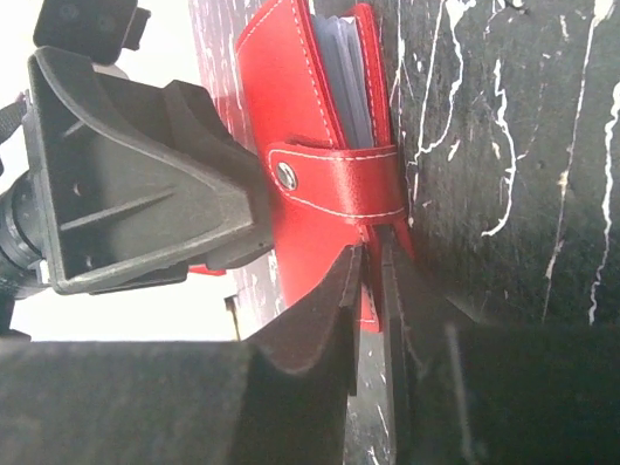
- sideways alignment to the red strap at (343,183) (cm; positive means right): -0.8
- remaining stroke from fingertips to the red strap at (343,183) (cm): 1.2
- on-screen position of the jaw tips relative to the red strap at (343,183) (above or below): below
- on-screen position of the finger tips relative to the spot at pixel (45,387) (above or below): above
